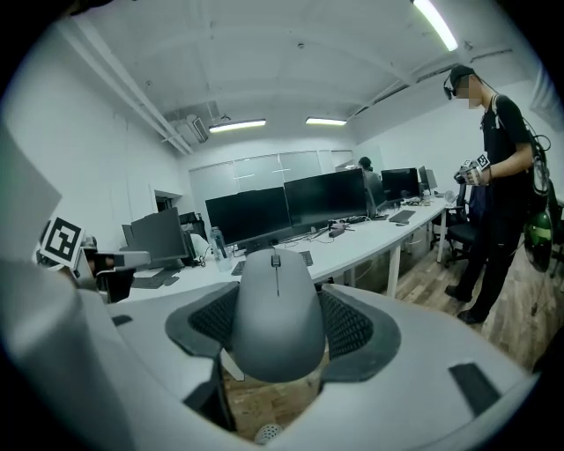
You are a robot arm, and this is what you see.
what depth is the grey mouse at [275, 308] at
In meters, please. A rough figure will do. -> 0.07 m
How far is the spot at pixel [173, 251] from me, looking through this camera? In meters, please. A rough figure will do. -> 0.70 m
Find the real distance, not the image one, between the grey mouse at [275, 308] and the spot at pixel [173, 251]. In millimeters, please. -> 936 mm
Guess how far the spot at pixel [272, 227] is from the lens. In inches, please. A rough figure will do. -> 37 in
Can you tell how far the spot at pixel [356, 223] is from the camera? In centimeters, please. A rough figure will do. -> 113 cm
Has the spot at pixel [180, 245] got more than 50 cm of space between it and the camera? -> Yes
